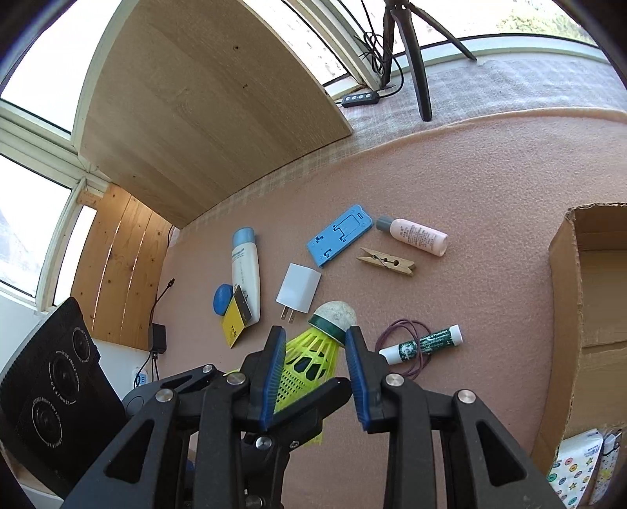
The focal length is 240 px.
nearer the camera, pixel <149, 367> or pixel <383, 184>: pixel <383, 184>
d(pixel <226, 370>, pixel <460, 399>): 33.4cm
pixel <226, 370> vs pixel <460, 399> closest: pixel <460, 399>
